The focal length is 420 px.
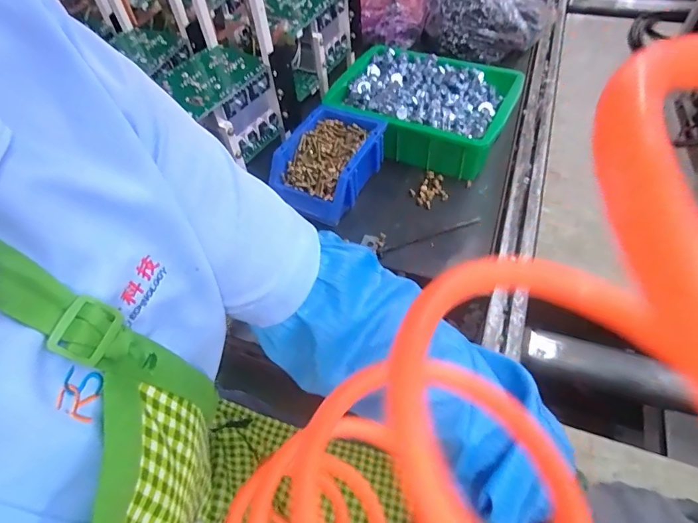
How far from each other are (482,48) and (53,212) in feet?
2.281

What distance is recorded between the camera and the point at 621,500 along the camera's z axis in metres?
0.322

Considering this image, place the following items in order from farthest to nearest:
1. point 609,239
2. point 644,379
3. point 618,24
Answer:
point 618,24, point 609,239, point 644,379

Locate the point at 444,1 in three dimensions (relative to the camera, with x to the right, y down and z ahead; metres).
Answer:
(0.160, -0.437, 0.706)

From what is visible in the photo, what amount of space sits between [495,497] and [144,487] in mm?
222

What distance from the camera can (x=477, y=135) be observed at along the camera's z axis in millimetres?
532

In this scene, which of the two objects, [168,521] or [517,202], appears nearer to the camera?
[168,521]

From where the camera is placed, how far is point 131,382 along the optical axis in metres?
0.205

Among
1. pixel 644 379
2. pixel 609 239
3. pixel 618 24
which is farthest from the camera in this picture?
pixel 618 24

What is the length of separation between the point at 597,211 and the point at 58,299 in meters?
0.564

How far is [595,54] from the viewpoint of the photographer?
2.486ft

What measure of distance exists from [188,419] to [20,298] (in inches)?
4.44

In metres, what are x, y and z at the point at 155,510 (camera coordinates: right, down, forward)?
(-0.091, 0.117, 0.198)

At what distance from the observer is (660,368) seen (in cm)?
41.9

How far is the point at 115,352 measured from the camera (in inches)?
7.55

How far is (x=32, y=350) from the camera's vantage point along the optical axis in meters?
0.172

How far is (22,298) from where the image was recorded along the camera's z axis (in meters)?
0.173

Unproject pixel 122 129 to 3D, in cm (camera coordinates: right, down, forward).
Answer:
(-10.5, -6.1, 19.4)

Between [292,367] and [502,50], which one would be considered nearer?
[292,367]

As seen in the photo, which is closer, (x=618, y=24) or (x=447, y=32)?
(x=447, y=32)

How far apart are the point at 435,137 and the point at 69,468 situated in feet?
1.593

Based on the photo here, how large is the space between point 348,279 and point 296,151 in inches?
12.35

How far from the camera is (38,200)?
173 millimetres
